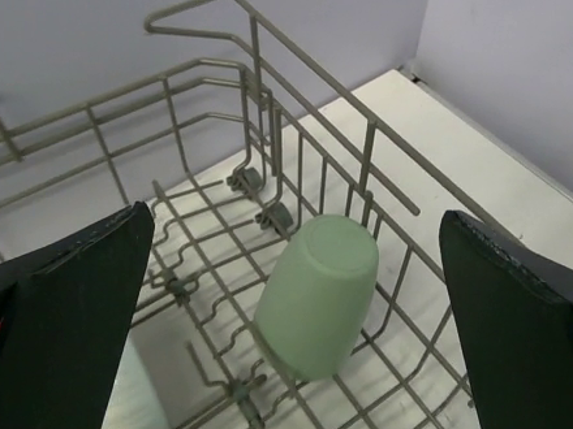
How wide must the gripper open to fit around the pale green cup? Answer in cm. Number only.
6.5
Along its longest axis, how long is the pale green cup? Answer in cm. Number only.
11.5
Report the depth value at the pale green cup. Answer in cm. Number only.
30.8
